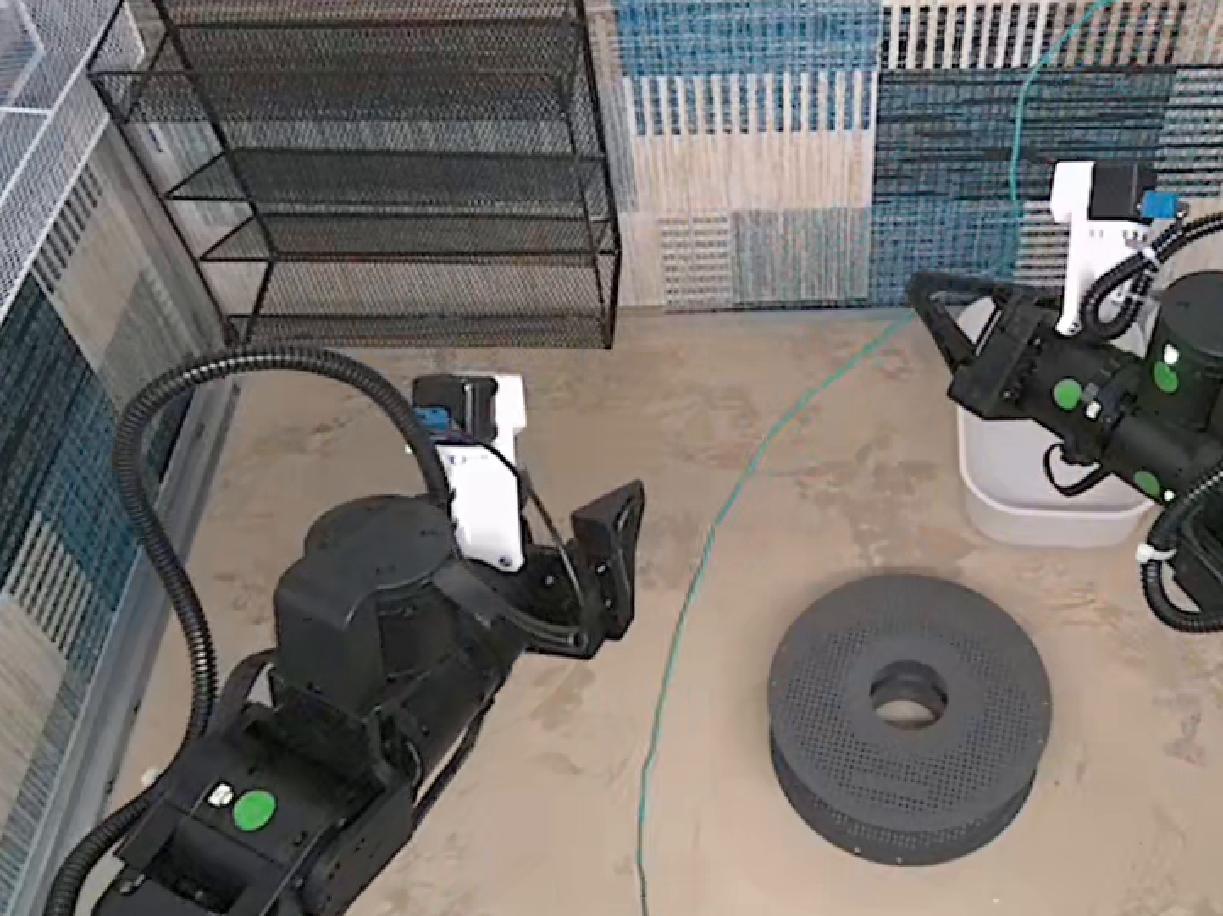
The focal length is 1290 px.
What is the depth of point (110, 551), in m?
1.080
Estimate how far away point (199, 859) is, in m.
0.470
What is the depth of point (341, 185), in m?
1.143
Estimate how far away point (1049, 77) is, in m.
1.096
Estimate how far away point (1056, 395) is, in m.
0.667
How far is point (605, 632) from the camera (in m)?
0.627
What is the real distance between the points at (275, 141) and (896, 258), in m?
0.571
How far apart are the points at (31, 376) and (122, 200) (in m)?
0.197
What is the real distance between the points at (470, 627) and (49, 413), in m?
0.613
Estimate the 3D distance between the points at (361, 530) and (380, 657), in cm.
5.0
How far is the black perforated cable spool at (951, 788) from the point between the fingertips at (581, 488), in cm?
34.4
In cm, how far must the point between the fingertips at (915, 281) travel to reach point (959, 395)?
9.8
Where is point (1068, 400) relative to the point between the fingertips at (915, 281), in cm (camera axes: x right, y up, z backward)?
7.0, -7.1, 8.2
